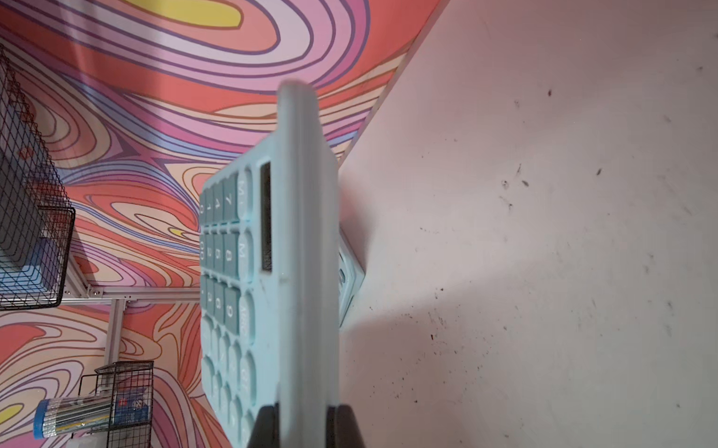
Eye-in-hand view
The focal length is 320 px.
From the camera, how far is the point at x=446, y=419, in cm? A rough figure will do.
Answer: Roughly 28 cm from the viewpoint.
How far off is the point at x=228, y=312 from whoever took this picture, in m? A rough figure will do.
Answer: Its depth is about 0.13 m.
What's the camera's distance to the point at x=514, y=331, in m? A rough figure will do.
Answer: 0.24 m from the camera.
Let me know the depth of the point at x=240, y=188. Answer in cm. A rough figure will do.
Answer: The camera is 11 cm from the point at x=240, y=188.
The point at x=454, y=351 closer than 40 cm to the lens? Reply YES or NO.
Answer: YES
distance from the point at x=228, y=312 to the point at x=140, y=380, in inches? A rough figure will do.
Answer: 28 in
